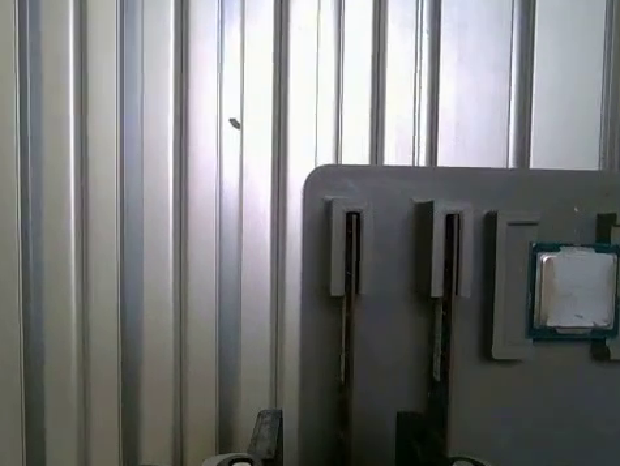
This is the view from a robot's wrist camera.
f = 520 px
Let me check the distance from pixel column 248, row 251 to pixel column 435, row 355. Answer in millimeters. Roughly is fine. Tell me briefly.
Answer: Approximately 85 mm.
I'd like the distance from the camera to the grey tray seen at column 407, row 197. Answer in millimeters. Roughly is fine. Tell me briefly.
Answer: Depth: 205 mm.
Tell me how far into the scene pixel column 499, row 149 sits, measured from the camera. Answer in millimeters. Roughly is fine. Answer in a sentence.
Answer: I'd estimate 215 mm.
How far off is the small square silver processor chip seen at column 576, row 290 from the grey tray seen at column 407, row 197 in millimeters? Roughly is fine. Tell me briefly.
Answer: Roughly 73 mm in a straight line.
Compute the depth of the small square silver processor chip seen at column 576, row 290 in camera coordinates. Answer in millimeters. Roughly is fine. Tell me briefly.
Answer: 196 mm, roughly.
Estimate depth: pixel column 435, row 355. Answer in millimeters. Roughly is fine. Tell me briefly.
Answer: Around 199 mm.
